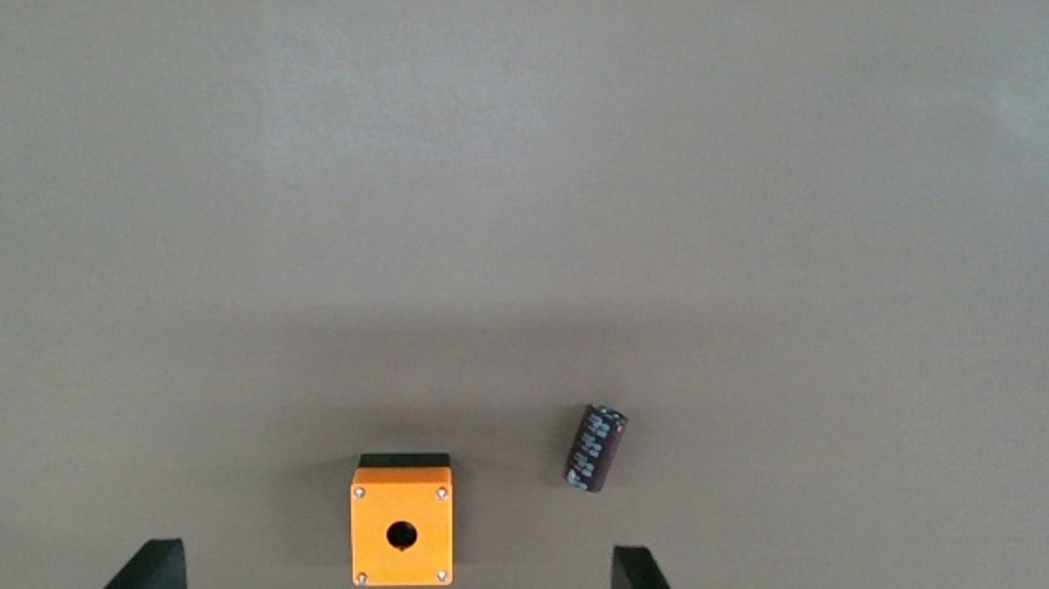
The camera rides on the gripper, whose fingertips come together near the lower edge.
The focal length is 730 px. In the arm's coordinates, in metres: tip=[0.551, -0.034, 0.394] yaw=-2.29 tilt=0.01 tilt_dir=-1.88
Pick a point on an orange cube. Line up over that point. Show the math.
Orange cube: pixel (402, 524)
Going straight down, the gripper lands at: (428, 320)
Gap right in the image ~ -0.021 m
Gap up in the image ~ -0.147 m
Image right, in the arm's axes = (cos(yaw), sin(yaw)) = (cos(-2.29), sin(-2.29)) = (-0.659, -0.752)
Image up, in the arm's axes = (-sin(yaw), cos(yaw)) = (0.752, -0.659)
Move = gap right * image right + gap up * image up = -0.021 * (-0.659, -0.752) + (-0.147) * (0.752, -0.659) = (-0.097, 0.113) m
Goal = tip + move = (0.551, -0.034) + (-0.097, 0.113) = (0.454, 0.079) m
Length of the move = sqrt((-0.097)**2 + 0.113**2) = 0.149 m
Already lined up (within 0.02 m)? 0.149 >= 0.02, so no
